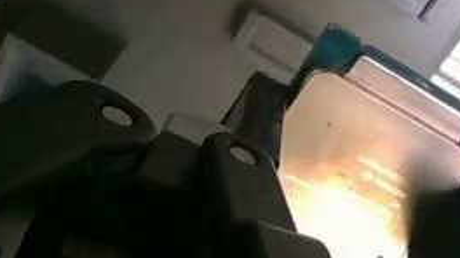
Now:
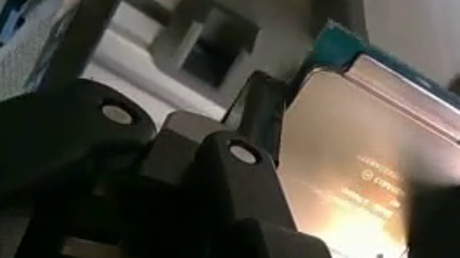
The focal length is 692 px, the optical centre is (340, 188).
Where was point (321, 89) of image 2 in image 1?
moved
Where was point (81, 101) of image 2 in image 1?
on the gripper
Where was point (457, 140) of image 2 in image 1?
moved
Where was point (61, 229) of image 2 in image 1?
on the gripper
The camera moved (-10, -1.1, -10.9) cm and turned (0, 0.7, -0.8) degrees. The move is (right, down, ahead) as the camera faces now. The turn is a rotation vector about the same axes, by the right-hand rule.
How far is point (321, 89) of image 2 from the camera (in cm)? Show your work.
Match in image 1: it moved, so can't triangulate
Depth by eye ≈ 13.5 cm
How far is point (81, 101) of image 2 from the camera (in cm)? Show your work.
Match in image 1: it moves with the camera, so can't triangulate
Depth by eye ≈ 10.3 cm
